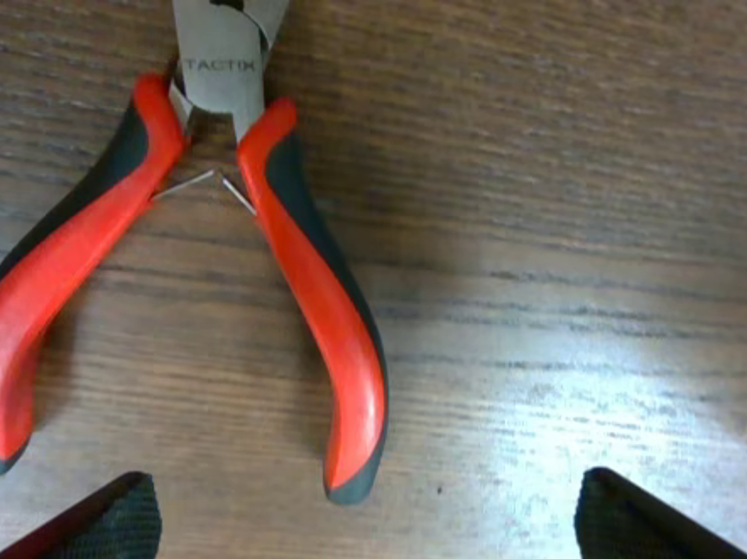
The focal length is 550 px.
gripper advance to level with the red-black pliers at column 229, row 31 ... 2 cm
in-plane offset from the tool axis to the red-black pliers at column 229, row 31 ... 2 cm left / 7 cm up
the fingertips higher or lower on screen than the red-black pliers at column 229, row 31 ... lower
